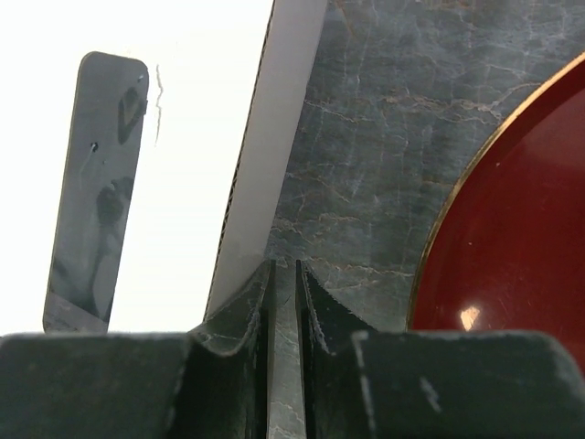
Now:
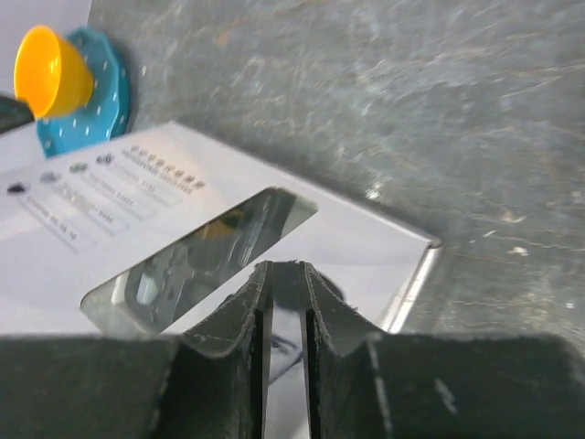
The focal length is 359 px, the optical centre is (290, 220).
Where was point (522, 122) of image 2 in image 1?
hidden
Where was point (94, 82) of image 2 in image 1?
out of view
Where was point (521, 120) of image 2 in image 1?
hidden
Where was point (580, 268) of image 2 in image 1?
out of view
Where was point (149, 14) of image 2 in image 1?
out of view
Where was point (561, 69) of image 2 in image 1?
[378, 272]
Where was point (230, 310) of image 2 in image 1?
on the gripper
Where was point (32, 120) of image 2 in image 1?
out of view
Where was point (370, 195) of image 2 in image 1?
hidden
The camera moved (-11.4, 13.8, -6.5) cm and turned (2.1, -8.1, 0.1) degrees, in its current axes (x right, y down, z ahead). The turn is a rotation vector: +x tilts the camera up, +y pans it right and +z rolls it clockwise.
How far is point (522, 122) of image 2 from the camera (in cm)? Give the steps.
Same point in image 1: hidden, so can't triangulate
Depth by eye: about 25.5 cm
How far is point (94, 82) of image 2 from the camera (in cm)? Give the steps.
Same point in image 1: out of view, so can't triangulate
Depth by eye: about 48.3 cm
